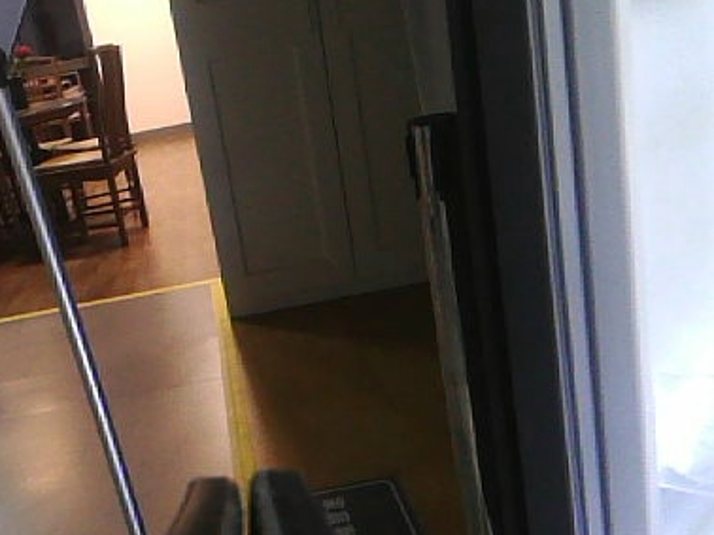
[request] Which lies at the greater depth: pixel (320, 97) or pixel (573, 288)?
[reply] pixel (320, 97)
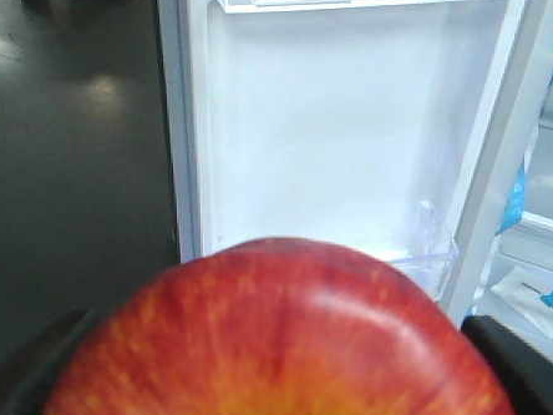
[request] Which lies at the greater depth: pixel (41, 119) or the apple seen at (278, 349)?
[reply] pixel (41, 119)
